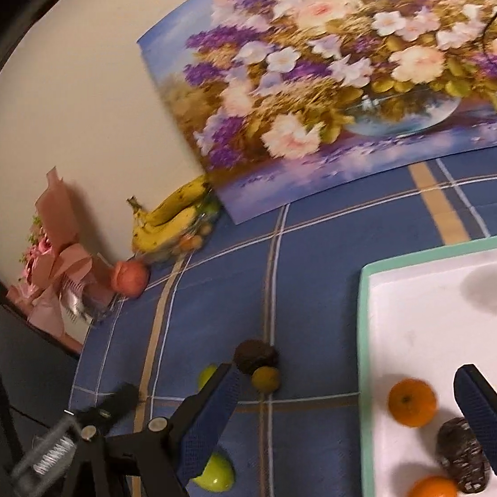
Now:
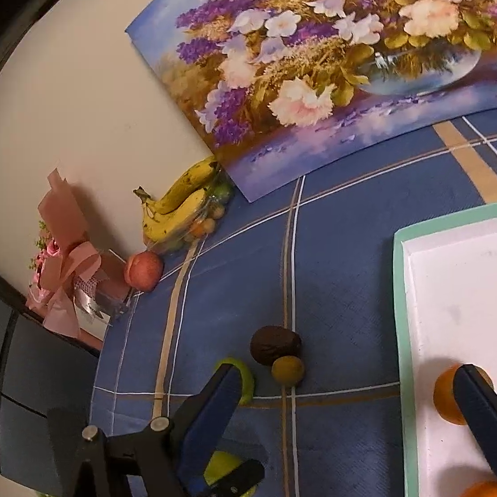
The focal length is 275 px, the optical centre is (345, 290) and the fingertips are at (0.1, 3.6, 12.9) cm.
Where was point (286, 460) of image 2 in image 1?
[262, 458]
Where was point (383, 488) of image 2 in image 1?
[345, 481]
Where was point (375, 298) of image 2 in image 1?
[343, 322]
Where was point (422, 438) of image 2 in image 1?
[379, 439]
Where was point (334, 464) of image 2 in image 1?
[303, 461]
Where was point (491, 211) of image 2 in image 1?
[449, 251]
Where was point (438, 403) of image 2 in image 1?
[392, 410]
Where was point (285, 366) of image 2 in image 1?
[264, 375]
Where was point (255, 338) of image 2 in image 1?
[238, 349]
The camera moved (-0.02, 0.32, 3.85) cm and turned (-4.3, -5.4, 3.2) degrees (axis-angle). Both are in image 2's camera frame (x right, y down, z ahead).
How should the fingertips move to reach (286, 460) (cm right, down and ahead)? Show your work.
Match in image 1: (262, 458)
Lens distortion: too large to triangulate
Estimated depth ≈ 18.4 cm
Right of the camera ≈ -4.6 cm
Down from the camera ≈ 13.5 cm
From the fingertips = (right, down, depth) − fingertips = (-4.6, 13.5, 18.4) − (0.1, 3.6, 12.9) = (-4.7, 9.9, 5.5) cm
Between the fingers? no
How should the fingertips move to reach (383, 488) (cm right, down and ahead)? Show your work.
Match in image 1: (345, 481)
Lens distortion: noticeable, but triangulation still works here
With the camera's turn undone = (345, 481) rotated by (4.3, 5.4, -3.2) degrees = (380, 452)
Shift in y = 452 − 488 = -36 px
Pixels from centre = 452 − 290 = 162 px
Depth = (focal length × move down − pixels from centre × move ahead) ÷ shift = (275 × 0.32 − 162 × 3.85) ÷ (-36) = (88 − 623.7) ÷ (-36) = -535.7 ÷ (-36) = 14.9 cm
Right of the camera ≈ 2.6 cm
Down from the camera ≈ 13.3 cm
From the fingertips = (right, down, depth) − fingertips = (2.6, 13.3, 14.9) − (0.1, 3.6, 12.9) = (2.5, 9.7, 2.0) cm
Between the fingers? no
